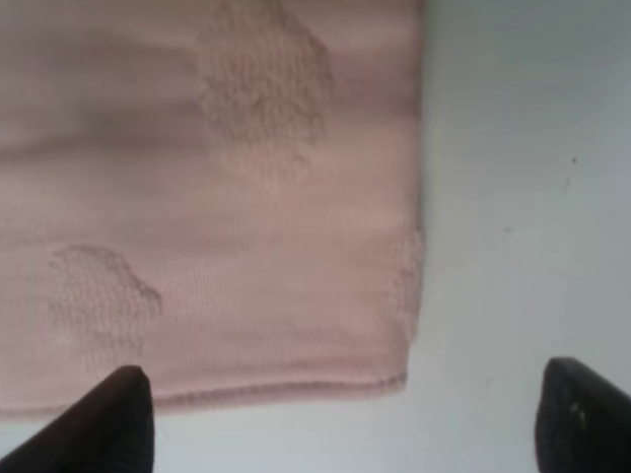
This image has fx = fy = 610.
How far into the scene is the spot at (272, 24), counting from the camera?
13.8 centimetres

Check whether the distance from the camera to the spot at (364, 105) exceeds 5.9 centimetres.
yes

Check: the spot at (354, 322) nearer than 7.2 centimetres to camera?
no

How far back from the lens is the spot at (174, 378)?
17.6 centimetres

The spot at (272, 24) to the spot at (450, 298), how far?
8.7 centimetres

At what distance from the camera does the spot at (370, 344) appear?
17.4 centimetres

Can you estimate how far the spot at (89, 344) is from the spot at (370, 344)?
7.8 centimetres

